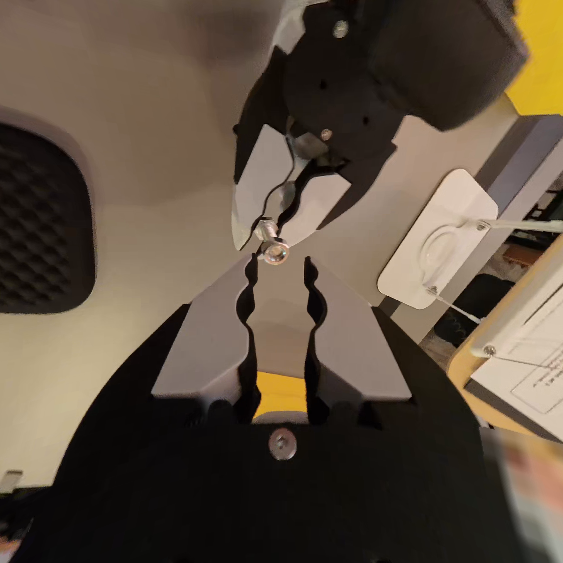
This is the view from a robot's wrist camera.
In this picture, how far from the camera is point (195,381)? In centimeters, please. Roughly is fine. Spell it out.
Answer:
seven centimetres
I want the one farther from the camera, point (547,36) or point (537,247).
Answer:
point (537,247)
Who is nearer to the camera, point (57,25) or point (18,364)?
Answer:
point (57,25)
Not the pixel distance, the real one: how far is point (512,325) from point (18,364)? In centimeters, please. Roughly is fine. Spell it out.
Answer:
fifty-nine centimetres
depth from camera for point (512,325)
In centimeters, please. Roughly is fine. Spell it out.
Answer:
twenty-seven centimetres
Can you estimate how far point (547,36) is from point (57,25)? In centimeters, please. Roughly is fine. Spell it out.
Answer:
forty-six centimetres
